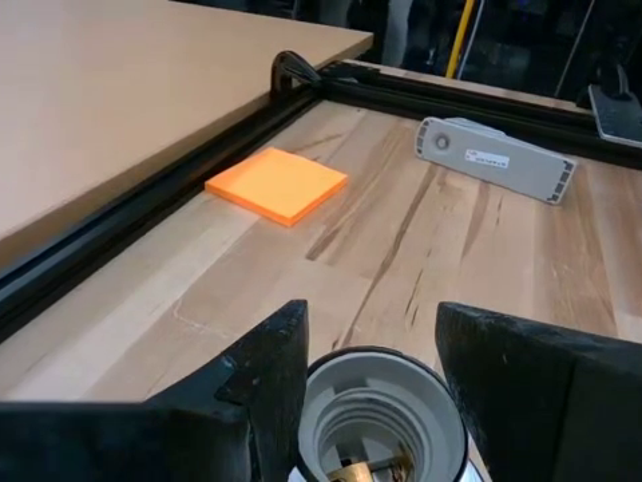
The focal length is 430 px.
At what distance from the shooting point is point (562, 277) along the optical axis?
0.871 ft

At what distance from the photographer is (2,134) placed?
0.365 metres

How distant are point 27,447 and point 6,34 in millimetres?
781

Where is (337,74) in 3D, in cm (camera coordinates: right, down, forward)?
(1.9, -19.0, 49.5)

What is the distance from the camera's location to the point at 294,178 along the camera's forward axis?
325 millimetres

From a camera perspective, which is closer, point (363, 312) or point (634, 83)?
point (363, 312)

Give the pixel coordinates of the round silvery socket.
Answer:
(373, 409)

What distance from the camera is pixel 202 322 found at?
0.215 metres

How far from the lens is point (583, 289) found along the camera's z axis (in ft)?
0.845

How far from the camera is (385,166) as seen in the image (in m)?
0.365

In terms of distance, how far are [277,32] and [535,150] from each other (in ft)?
1.852

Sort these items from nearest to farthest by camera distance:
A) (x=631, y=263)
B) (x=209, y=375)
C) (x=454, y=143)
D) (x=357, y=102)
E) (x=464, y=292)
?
(x=209, y=375), (x=464, y=292), (x=631, y=263), (x=454, y=143), (x=357, y=102)

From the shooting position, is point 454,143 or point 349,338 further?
point 454,143

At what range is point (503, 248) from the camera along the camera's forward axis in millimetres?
285

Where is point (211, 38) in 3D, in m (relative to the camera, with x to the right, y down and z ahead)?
(-0.173, -0.321, 0.686)

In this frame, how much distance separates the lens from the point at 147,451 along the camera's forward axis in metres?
0.034

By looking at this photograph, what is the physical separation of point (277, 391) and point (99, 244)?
20.3 centimetres

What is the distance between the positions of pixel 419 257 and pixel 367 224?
0.145 feet
